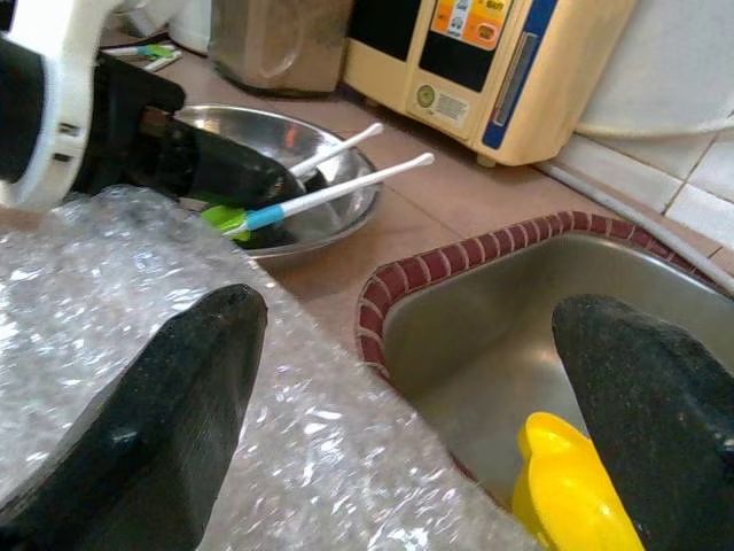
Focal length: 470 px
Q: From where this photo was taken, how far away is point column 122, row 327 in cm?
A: About 12.9 cm
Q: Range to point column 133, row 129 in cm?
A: About 16.5 cm
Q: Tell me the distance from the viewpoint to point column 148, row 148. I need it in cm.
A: About 17.5 cm
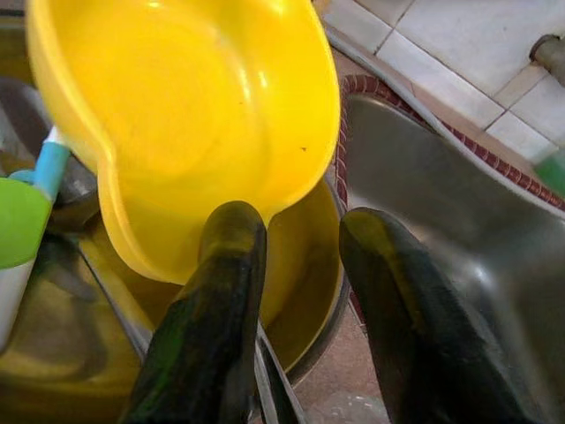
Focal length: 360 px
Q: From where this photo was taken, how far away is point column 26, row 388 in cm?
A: About 9.7 cm
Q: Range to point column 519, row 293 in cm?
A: About 49.7 cm
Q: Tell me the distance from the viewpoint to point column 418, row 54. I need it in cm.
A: About 42.1 cm
